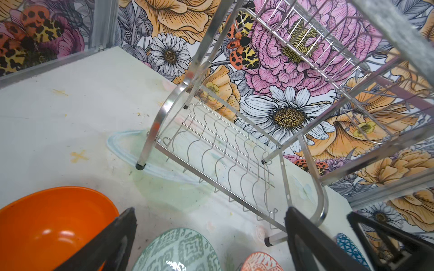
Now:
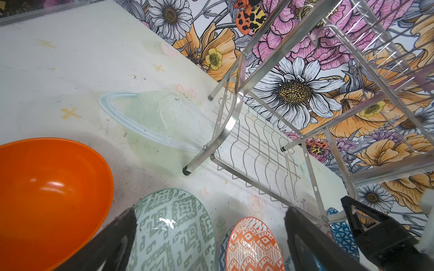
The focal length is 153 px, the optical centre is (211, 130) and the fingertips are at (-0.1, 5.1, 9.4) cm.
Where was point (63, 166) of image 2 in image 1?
[71, 213]
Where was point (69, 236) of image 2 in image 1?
out of view
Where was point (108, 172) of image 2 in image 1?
[116, 213]
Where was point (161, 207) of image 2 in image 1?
[168, 249]
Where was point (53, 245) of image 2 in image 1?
out of view
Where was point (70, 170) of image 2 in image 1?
[79, 216]
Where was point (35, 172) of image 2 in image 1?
[46, 225]
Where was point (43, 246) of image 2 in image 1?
out of view
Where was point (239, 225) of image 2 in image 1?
[247, 262]
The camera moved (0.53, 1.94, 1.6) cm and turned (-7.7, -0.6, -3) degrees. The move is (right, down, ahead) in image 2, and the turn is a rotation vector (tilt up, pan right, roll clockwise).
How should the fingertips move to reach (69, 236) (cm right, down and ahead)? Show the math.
Same point in image 1: out of view, so can't triangulate
Depth ≈ 16.0 cm
Right of the camera ≈ -15.0 cm
Down from the camera ≈ 10.4 cm
Offset = (right, down, depth) - fingertips = (-15.0, 10.4, 16.0) - (-0.1, 5.1, 9.4) = (-14.9, 5.3, 6.6) cm
Between the fingers? no
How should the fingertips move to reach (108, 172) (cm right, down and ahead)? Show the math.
Same point in image 1: (116, 213)
Lens distortion: small, but non-square pixels can throw off triangulation
Depth ≈ 17.6 cm
Right of the camera ≈ -11.9 cm
Down from the camera ≈ 4.5 cm
Offset = (right, down, depth) - fingertips = (-11.9, 4.5, 17.6) - (-0.1, 5.1, 9.4) = (-11.8, -0.6, 8.2) cm
Between the fingers? no
